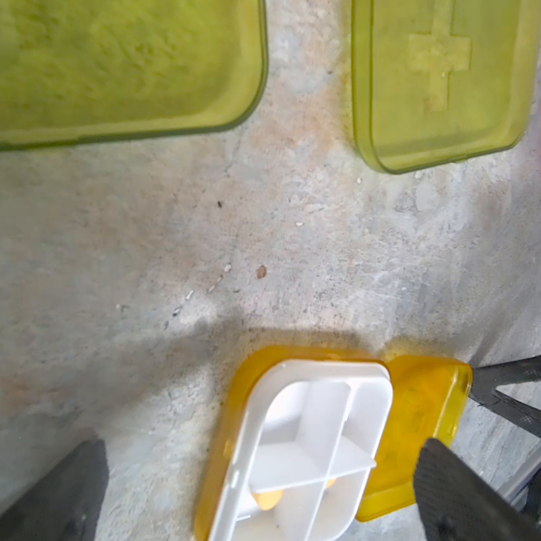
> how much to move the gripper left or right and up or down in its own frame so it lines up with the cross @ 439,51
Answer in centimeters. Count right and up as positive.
6.1, 8.7
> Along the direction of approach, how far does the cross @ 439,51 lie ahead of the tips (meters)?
0.075
